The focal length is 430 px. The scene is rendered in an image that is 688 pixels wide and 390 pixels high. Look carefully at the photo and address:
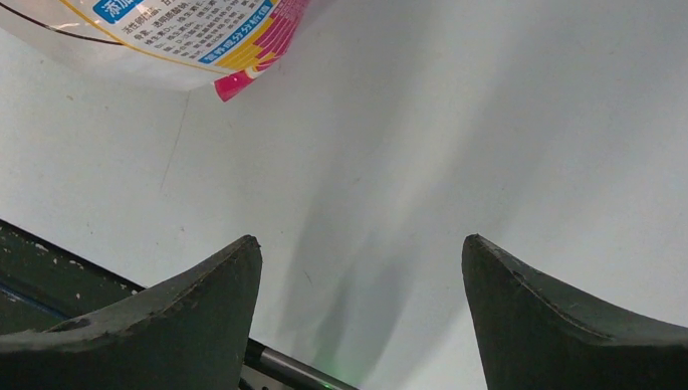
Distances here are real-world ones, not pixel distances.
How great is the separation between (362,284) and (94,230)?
0.817ft

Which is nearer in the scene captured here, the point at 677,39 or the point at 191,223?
the point at 677,39

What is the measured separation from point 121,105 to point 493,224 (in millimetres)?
318

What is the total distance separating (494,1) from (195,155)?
0.257 m

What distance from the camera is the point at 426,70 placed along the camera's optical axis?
308 millimetres

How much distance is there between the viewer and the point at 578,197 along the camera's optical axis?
1.000 feet

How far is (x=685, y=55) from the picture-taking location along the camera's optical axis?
0.271 metres

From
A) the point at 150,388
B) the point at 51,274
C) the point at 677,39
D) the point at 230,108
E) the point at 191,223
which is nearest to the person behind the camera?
the point at 150,388

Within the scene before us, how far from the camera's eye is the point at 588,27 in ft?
0.918

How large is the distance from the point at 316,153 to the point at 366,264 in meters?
0.098

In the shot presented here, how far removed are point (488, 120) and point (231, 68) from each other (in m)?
0.178

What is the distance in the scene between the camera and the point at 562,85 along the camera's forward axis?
0.291 m

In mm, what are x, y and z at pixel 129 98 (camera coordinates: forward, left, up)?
(364, 178, 80)

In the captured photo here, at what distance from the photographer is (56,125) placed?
1.260ft

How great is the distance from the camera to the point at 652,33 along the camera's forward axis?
10.72 inches

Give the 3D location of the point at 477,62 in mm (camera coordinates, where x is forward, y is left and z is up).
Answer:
(299, -94, 93)

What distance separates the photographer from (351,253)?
0.353 meters

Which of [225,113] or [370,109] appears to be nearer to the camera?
[370,109]

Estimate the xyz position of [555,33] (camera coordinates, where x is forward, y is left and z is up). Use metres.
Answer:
(0.285, -0.144, 0.109)

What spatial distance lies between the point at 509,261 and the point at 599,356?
5.1cm

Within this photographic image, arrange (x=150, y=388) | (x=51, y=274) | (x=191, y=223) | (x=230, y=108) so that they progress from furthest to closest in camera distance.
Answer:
(x=51, y=274) > (x=191, y=223) > (x=230, y=108) > (x=150, y=388)

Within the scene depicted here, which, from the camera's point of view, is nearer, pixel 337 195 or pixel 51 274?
pixel 337 195

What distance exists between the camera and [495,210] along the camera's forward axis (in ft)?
1.049
